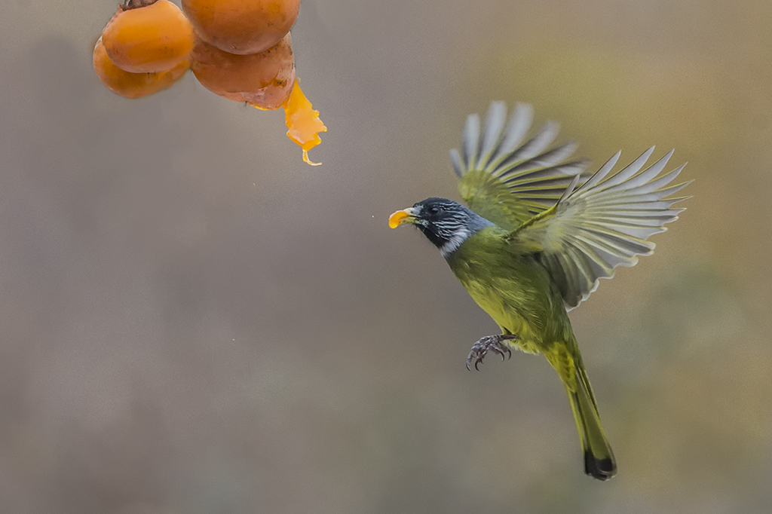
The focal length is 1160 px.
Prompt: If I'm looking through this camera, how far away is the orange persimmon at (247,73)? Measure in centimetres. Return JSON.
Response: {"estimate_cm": 66.7}

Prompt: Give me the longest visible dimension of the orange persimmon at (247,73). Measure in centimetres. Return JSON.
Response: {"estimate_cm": 6.0}

